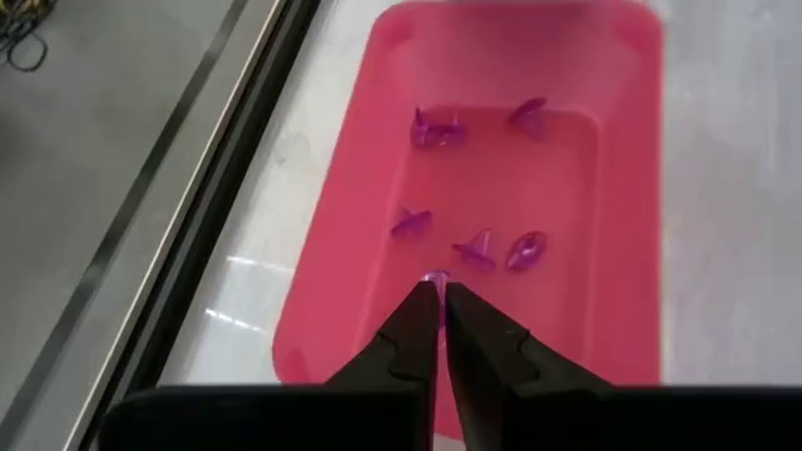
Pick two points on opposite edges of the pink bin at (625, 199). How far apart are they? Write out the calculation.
Physical size ≈ 12.8 cm
Edges: (323, 190), (660, 191)
Size in pixels = √((660 − 323)² + (191 − 190)²) = 337 px
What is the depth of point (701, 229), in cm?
19.4
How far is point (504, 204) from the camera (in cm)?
21.6
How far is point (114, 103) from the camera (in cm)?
162.5
